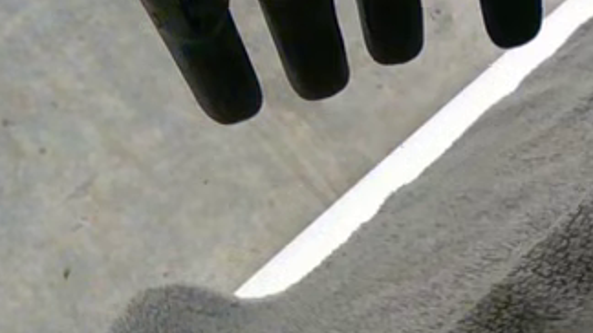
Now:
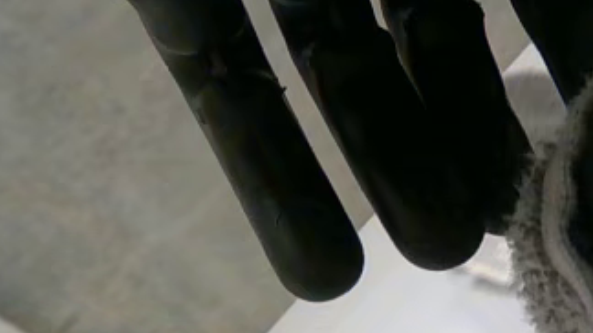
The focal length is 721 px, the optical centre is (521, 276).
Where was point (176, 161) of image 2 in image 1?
out of view
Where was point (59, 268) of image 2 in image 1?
out of view
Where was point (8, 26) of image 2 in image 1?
out of view
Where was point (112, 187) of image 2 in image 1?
out of view
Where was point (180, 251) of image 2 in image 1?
out of view
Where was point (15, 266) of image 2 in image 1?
out of view
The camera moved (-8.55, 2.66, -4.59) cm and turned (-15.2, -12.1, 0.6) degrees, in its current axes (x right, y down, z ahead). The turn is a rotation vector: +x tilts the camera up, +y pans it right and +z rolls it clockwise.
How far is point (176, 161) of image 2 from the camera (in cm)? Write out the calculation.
Same point in image 1: out of view, so can't triangulate
Depth ≈ 62.9 cm
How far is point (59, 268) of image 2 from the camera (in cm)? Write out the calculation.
Same point in image 1: out of view, so can't triangulate
Depth ≈ 61.7 cm
